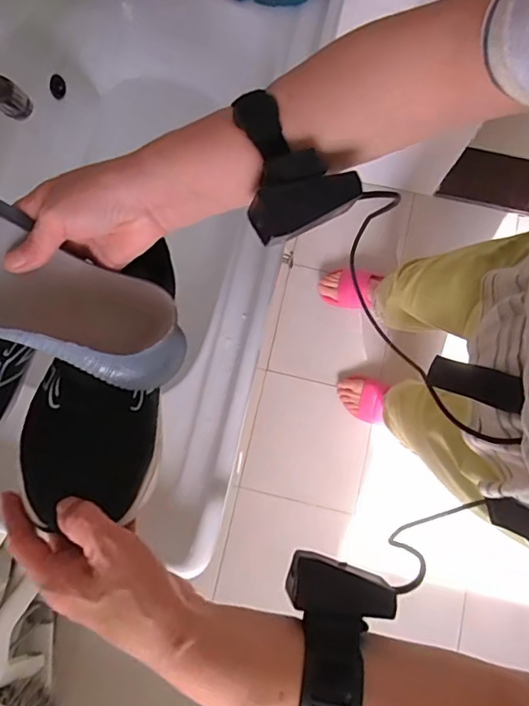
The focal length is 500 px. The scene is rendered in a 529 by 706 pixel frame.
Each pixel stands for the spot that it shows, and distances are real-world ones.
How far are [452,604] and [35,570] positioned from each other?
1.312 metres

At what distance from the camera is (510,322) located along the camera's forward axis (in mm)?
447

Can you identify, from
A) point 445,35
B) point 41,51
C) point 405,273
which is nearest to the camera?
point 445,35

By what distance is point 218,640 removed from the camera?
0.330m

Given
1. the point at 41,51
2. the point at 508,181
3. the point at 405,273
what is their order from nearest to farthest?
the point at 41,51 → the point at 405,273 → the point at 508,181

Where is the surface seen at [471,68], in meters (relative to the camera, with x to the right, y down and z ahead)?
(0.131, -0.182, 0.289)

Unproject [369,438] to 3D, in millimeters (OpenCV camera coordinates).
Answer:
(293, 216, 1420)

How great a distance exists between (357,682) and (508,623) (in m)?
1.259

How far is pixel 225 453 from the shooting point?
0.558 meters

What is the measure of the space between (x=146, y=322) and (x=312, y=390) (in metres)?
1.092

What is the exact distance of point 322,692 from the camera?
12.65 inches

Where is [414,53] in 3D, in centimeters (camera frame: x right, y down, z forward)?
(9.4, -18.8, 28.4)

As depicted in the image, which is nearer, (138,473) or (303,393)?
(138,473)

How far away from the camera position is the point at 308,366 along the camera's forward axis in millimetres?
1424

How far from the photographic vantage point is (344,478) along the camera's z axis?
4.549 ft

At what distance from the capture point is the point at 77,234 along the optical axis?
1.046 feet

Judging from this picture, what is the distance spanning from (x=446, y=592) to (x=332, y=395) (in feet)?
1.908

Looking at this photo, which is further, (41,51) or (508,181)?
(508,181)

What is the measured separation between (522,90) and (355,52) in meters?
0.103

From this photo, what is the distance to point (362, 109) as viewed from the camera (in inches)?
11.59

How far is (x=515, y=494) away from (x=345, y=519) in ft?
3.086

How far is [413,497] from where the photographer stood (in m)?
1.381
